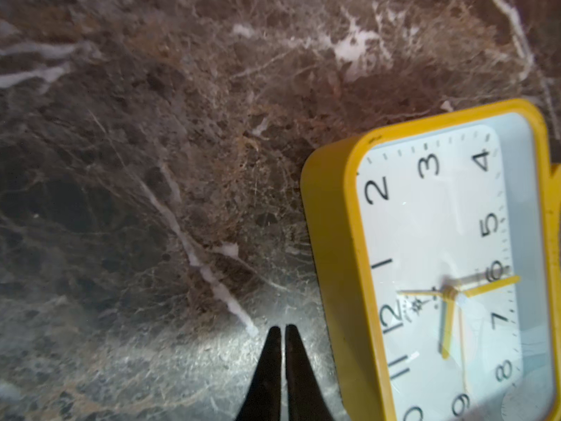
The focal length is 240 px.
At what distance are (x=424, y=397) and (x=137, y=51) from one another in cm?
18.8

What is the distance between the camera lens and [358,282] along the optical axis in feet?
0.281

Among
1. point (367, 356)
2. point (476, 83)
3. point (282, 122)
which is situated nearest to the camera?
point (367, 356)

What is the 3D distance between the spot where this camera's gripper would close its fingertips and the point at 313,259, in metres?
0.039

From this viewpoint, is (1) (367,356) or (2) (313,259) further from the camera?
(2) (313,259)

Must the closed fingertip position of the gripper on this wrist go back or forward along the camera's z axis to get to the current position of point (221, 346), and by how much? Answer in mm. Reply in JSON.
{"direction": "forward", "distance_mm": 17}

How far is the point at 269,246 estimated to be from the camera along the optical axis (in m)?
0.116

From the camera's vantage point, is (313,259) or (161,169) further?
(313,259)

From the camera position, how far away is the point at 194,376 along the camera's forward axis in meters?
0.112

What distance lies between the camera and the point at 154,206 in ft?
0.335

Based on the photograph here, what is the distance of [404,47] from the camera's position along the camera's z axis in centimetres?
12.5

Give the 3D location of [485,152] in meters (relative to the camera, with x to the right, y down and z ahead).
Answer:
(0.092, -0.025, 0.104)

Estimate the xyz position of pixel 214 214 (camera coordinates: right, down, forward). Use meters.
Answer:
(-0.030, 0.002, 0.108)

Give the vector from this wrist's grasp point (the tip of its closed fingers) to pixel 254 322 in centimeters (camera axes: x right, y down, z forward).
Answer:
(-1.3, 0.3, 2.0)

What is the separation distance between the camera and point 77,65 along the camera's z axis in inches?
3.60

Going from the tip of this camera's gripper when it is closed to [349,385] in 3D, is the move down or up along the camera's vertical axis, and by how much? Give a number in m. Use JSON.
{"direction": "down", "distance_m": 0.031}

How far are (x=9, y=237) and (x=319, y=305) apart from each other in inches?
5.26

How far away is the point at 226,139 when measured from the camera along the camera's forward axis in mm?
107

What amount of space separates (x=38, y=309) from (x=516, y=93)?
272 millimetres

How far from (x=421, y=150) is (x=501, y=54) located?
0.355 ft

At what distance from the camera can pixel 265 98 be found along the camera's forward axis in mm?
110

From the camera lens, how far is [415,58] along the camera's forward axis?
127 millimetres

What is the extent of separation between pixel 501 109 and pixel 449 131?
0.020m

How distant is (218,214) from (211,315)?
0.044 meters

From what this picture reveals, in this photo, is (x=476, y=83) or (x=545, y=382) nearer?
(x=545, y=382)

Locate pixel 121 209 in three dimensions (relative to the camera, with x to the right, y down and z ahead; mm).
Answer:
(-67, 0, 99)

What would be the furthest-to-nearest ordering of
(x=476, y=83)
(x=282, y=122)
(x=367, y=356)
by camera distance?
1. (x=476, y=83)
2. (x=282, y=122)
3. (x=367, y=356)
